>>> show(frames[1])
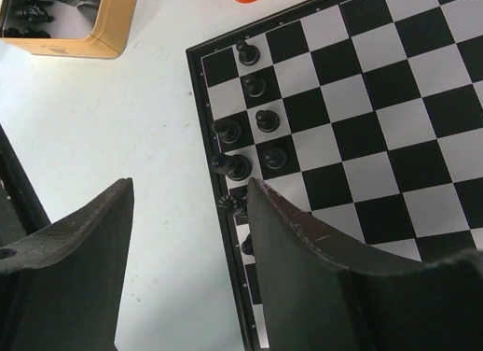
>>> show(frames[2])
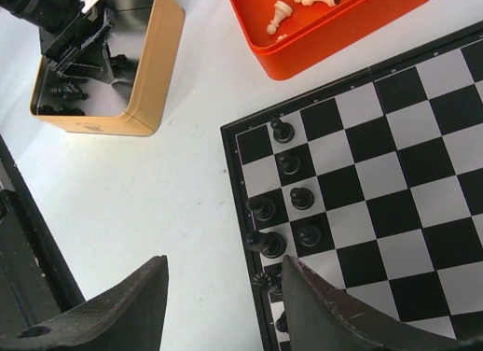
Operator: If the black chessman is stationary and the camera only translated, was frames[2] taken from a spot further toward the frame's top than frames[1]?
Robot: Yes
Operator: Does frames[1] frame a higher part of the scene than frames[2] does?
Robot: No
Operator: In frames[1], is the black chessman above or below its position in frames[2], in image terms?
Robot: Above
